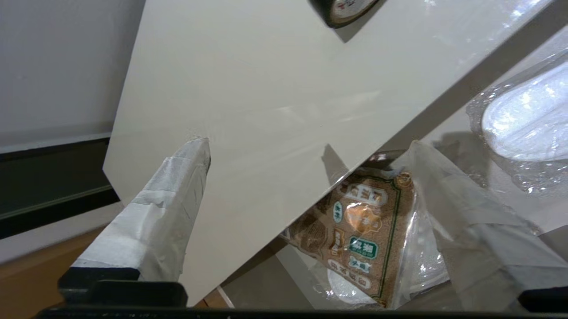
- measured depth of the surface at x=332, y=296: 58 centimetres
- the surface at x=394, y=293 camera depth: 43 centimetres
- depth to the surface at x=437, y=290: 43 centimetres
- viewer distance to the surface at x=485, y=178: 40 centimetres
